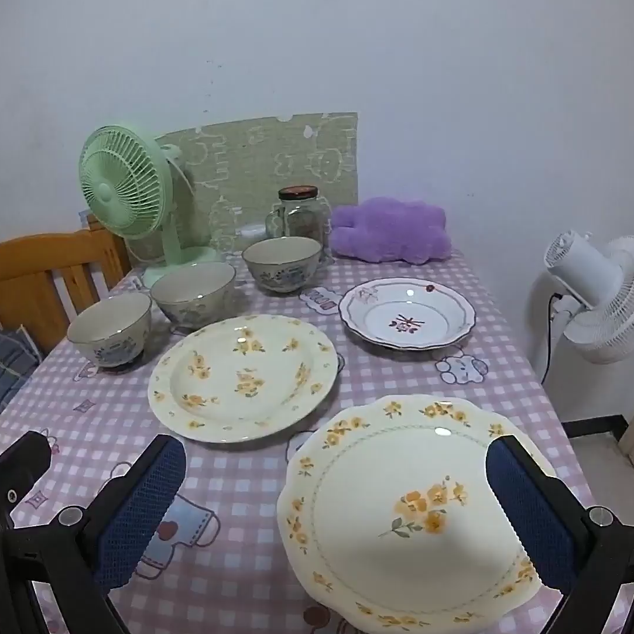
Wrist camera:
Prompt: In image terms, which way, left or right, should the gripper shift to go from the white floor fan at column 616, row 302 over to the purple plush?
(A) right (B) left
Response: B

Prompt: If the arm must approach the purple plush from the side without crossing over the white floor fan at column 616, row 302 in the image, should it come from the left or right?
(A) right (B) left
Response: B

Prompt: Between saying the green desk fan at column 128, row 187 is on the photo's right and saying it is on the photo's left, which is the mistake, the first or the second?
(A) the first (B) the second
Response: A

